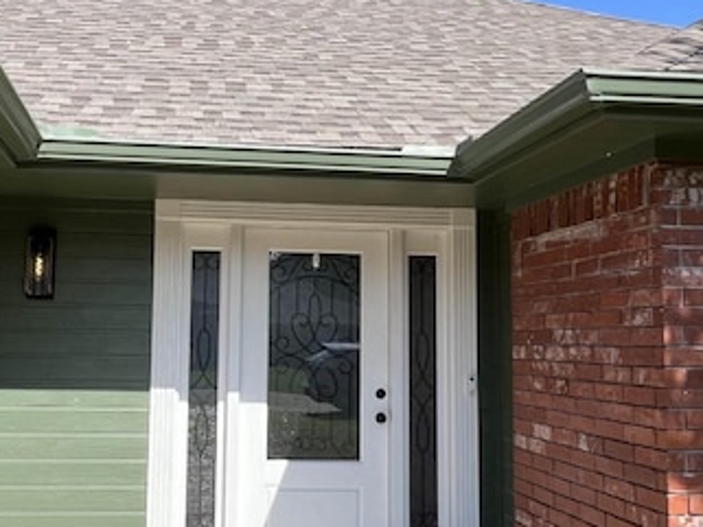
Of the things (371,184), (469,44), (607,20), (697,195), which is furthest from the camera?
(607,20)

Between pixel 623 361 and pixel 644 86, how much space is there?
50.6 inches

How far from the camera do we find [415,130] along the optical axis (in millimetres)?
5077

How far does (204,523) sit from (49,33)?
11.5ft

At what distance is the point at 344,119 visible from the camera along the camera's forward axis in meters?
5.16

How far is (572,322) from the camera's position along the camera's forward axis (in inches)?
174

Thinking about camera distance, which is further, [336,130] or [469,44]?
[469,44]

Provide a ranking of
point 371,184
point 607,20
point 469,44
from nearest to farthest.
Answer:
point 371,184 → point 469,44 → point 607,20

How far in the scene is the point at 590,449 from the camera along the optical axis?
168 inches

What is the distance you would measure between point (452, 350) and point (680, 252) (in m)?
2.25

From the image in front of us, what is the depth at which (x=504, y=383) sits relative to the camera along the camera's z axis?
569 cm

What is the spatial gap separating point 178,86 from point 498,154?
2248mm

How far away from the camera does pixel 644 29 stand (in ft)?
26.8

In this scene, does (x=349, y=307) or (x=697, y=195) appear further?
(x=349, y=307)

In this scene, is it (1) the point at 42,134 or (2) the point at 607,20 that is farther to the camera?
(2) the point at 607,20

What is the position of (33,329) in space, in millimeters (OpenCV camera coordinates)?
(-1910, 395, 5241)

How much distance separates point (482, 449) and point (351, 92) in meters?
2.38

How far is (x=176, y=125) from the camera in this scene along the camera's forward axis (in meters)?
4.71

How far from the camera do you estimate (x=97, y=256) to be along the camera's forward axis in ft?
17.5

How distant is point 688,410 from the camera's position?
3.61 m

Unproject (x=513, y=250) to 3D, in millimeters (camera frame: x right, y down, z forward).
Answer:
(914, -80, 5204)

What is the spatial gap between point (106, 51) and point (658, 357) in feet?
13.3

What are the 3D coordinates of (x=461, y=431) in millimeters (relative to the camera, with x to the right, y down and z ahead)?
(669, 1041, 5674)
